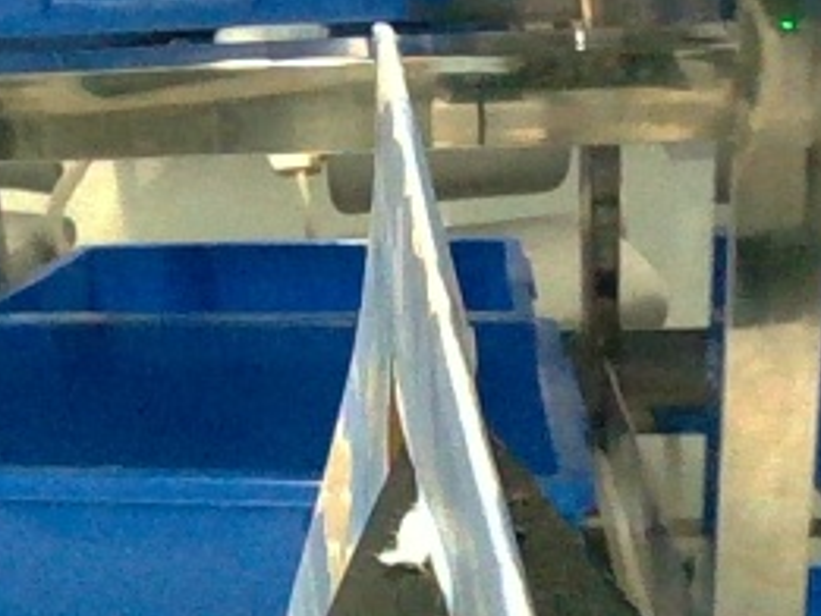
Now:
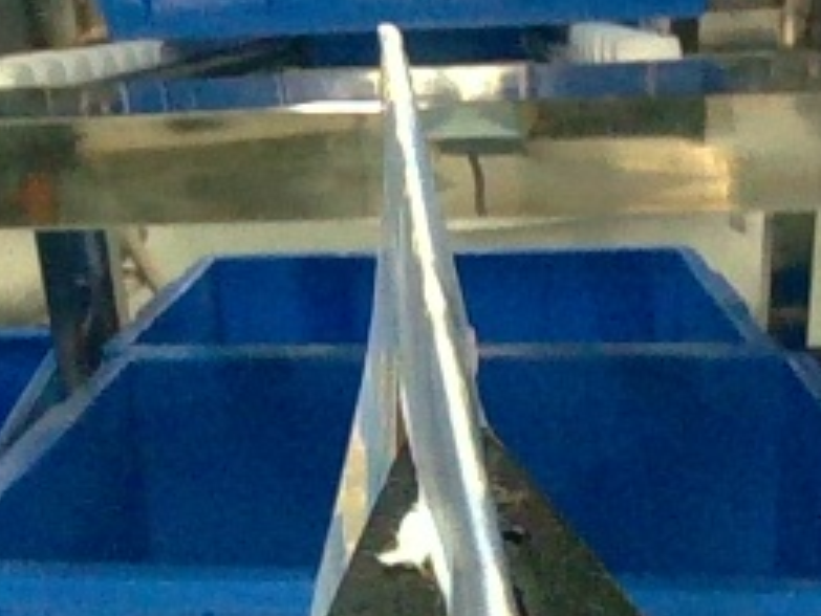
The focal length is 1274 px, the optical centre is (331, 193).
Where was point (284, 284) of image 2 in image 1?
[154, 267]
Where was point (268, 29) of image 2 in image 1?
[50, 30]
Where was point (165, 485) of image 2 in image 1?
[3, 435]
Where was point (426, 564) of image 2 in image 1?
on the gripper
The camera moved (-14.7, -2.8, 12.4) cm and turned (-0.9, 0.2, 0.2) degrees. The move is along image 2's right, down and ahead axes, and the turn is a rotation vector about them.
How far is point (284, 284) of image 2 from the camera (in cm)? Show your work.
In image 1: (154, 267)
Lens distortion: small
Corrected for the turn = (154, 267) rotated by (0.9, -0.2, -0.2) degrees = (150, 248)
Shift in x = 150 − 284 = -134 px
Pixels from centre = 150 − 331 = -181 px
Depth = (focal length × move right − pixels from centre × move ahead) ÷ shift = (1274 × (-14.7) − (-181) × 12.4) ÷ (-134) = (-18727.8 − (-2244.4)) ÷ (-134) = -16483.4 ÷ (-134) = 123.0 cm
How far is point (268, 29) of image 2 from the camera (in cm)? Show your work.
In image 1: (50, 30)
Lens distortion: small
Corrected for the turn = (50, 30) rotated by (0.9, -0.2, -0.2) degrees = (44, 10)
Shift in x = 44 − 268 = -224 px
Pixels from centre = 44 − 331 = -287 px
Depth = (focal length × move right − pixels from centre × move ahead) ÷ shift = (1274 × (-14.7) − (-287) × 12.4) ÷ (-224) = (-18727.8 − (-3558.8)) ÷ (-224) = -15169 ÷ (-224) = 67.7 cm
